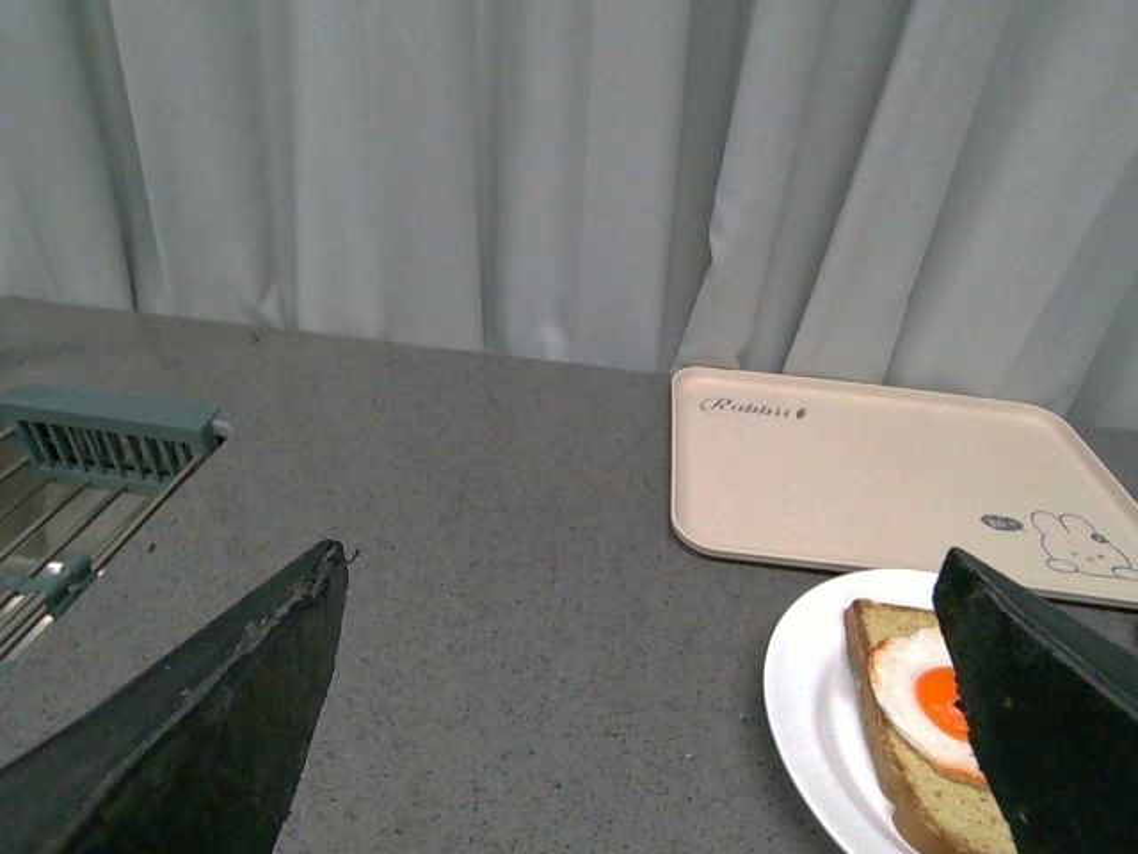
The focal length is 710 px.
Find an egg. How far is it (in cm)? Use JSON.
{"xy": [921, 721], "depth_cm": 35.7}
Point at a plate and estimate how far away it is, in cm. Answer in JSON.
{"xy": [808, 676], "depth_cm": 38.9}
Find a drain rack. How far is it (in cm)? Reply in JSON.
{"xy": [93, 461], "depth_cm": 62.0}
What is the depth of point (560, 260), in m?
0.68
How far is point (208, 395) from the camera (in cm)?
64.6
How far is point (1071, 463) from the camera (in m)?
0.63
